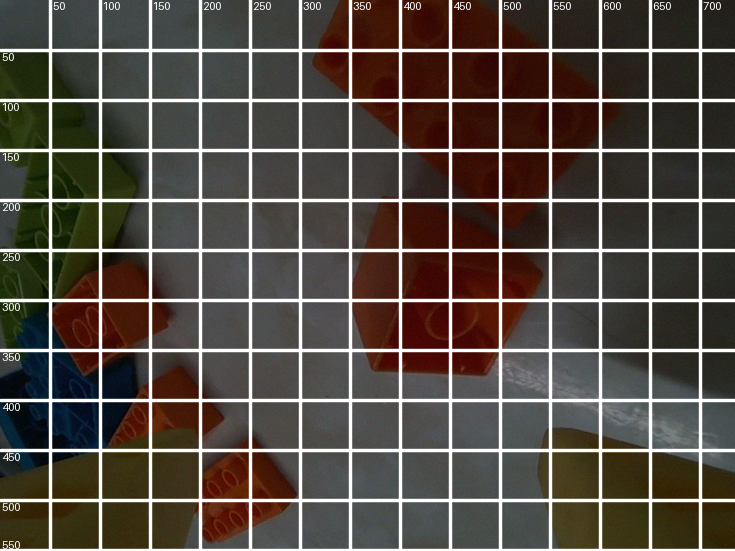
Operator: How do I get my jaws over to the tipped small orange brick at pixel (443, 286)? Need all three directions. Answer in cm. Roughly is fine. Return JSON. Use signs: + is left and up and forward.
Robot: {"left_cm": -2, "up_cm": 3, "forward_cm": 2}
